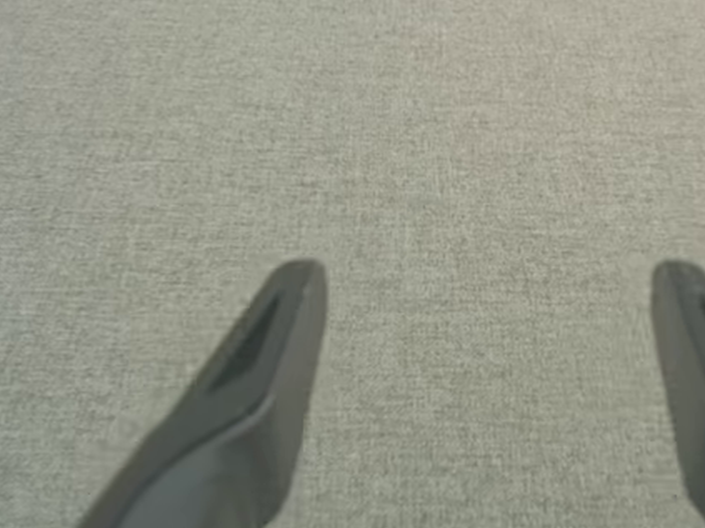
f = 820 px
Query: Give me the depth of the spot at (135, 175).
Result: 24.5 centimetres
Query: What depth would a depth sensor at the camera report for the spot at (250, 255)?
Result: 22.2 centimetres
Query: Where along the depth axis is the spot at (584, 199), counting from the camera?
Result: 23.2 centimetres
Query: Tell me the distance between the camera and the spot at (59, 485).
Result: 18.4 centimetres
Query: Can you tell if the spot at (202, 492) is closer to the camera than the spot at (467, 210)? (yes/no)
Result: yes
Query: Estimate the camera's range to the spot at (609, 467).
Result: 17.8 centimetres
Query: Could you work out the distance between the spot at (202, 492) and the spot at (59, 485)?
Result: 12.1 centimetres
